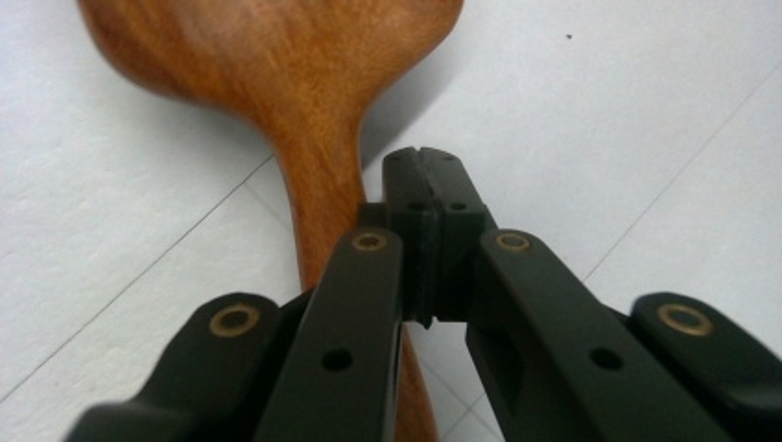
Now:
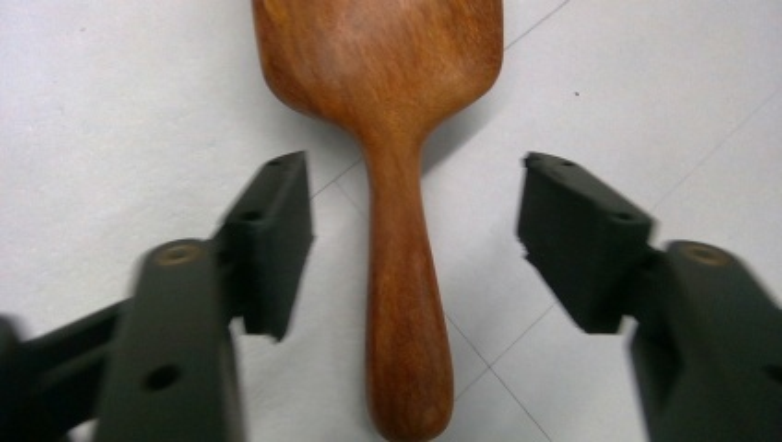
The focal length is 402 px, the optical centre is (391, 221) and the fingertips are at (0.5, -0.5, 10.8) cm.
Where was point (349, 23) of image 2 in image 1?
out of view
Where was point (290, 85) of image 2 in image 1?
[136, 56]
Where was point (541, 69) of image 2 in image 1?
[520, 3]
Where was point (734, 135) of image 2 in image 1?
[770, 79]
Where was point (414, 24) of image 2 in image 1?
out of view
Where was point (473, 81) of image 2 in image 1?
[424, 22]
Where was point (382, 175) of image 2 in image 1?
[302, 181]
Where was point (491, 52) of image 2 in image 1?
out of view
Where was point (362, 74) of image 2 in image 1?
[245, 28]
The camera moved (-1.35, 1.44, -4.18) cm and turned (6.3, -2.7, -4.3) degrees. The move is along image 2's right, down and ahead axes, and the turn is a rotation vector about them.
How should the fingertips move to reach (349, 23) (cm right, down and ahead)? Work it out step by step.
Match in image 1: out of view, so can't triangulate
Depth by eye ≈ 11.9 cm
Right of the camera = (x - centre x) × depth / focal length = (349 - 391) × 11.9 / 402 = -1.2 cm
Down from the camera = (y - centre y) × depth / focal length = (23 - 221) × 11.9 / 402 = -5.9 cm
From the fingertips = (right, down, depth) - fingertips = (-1.2, -5.9, 11.9) - (0.5, -0.5, 10.8) = (-1.7, -5.4, 1.1) cm
If I closed now, would that point be between the fingertips? no
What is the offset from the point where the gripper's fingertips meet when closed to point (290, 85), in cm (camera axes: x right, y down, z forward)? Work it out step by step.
Match in image 1: (136, 56)
Lens distortion: small
With the camera's turn undone = (136, 56) rotated by (-6.3, 2.7, 4.3) degrees = (182, 93)
Parallax in x = 182 - 290 = -108 px
Pixels from centre = 182 - 391 = -209 px
Depth = (focal length × move right - pixels from centre × move ahead) / parallax = (402 × (-1.35) - (-209) × (-4.18)) / (-108) = (-542.7 - 873.62) / (-108) = -1416.32 / (-108) = 13.1 cm
Right of the camera = (x - centre x) × depth / focal length = (290 - 391) × 13.1 / 402 = -3.3 cm
Down from the camera = (y - centre y) × depth / focal length = (85 - 221) × 13.1 / 402 = -4.4 cm
From the fingertips = (right, down, depth) - fingertips = (-3.3, -4.4, 13.1) - (0.5, -0.5, 10.8) = (-3.8, -3.9, 2.3) cm
If I closed now, would that point be between the fingertips? no
